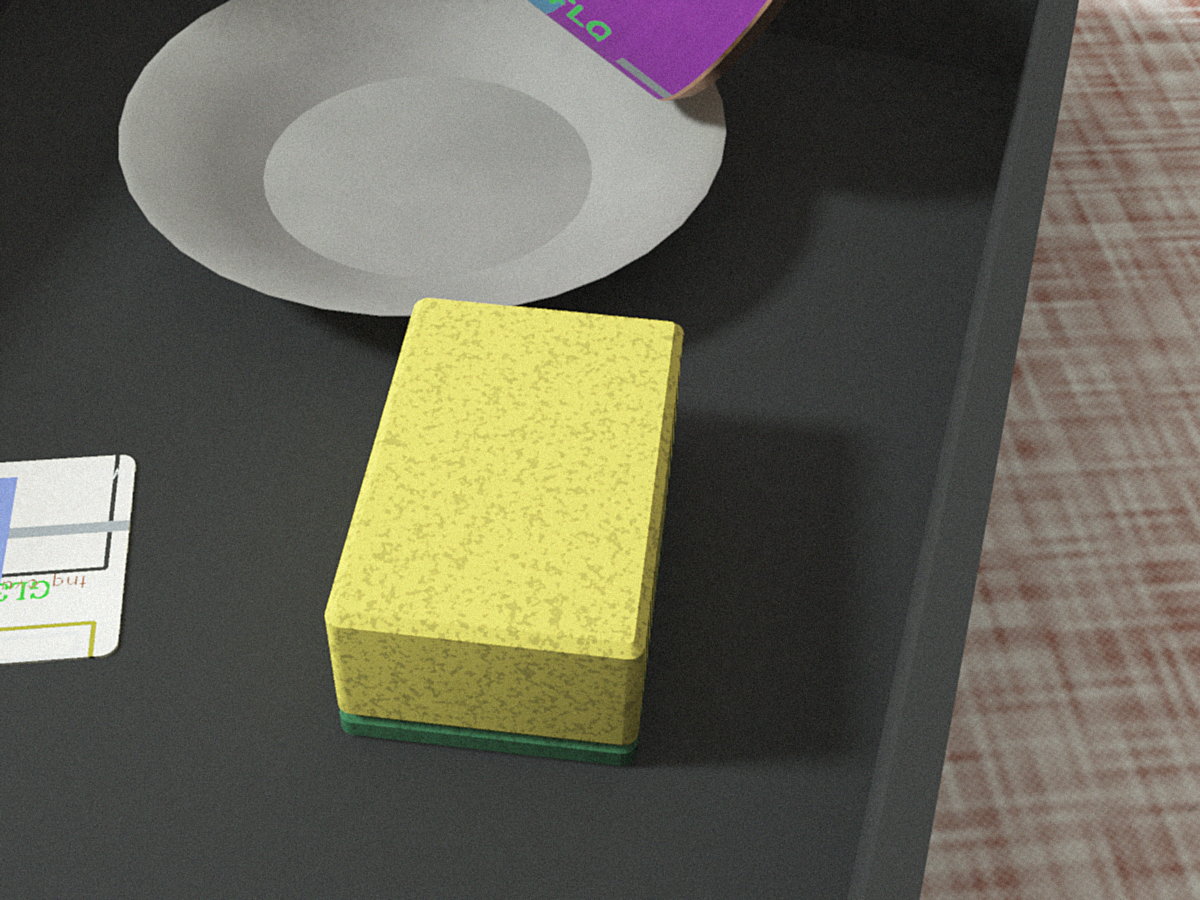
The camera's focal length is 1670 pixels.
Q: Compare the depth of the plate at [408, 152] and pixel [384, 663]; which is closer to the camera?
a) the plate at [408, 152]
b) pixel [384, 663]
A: b
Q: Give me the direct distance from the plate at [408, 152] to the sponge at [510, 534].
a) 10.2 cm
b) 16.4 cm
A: b
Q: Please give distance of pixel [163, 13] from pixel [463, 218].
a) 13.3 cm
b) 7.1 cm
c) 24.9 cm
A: a
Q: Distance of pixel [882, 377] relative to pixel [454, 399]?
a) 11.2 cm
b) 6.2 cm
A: a
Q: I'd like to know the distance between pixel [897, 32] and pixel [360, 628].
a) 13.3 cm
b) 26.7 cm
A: b
